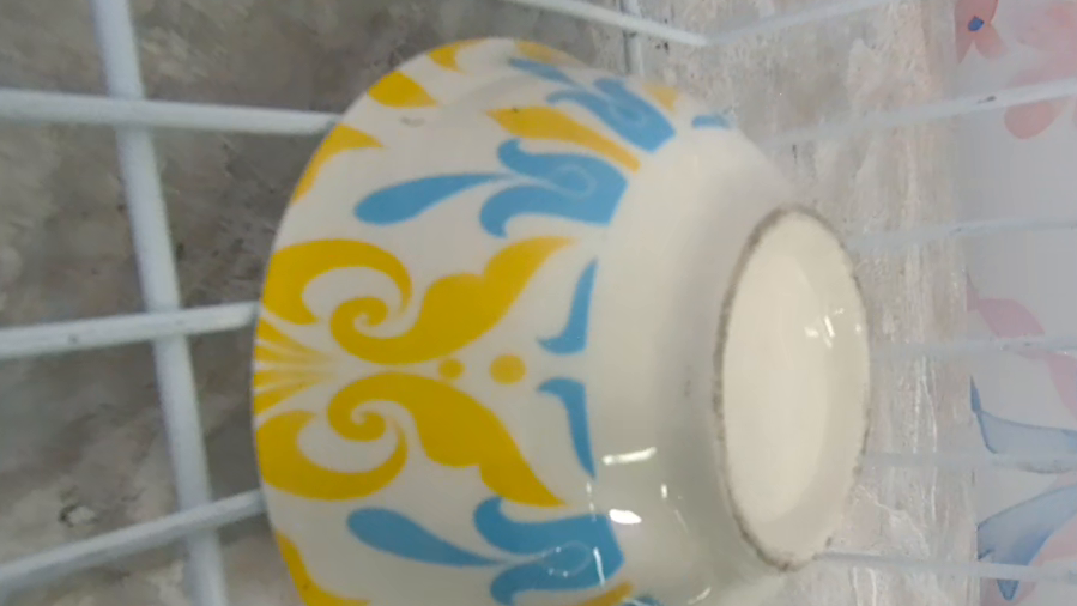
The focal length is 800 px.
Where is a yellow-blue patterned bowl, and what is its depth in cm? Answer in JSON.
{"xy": [562, 338], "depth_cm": 10.4}
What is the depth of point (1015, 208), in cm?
50.5
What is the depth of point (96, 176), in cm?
12.3
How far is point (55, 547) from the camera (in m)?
0.119
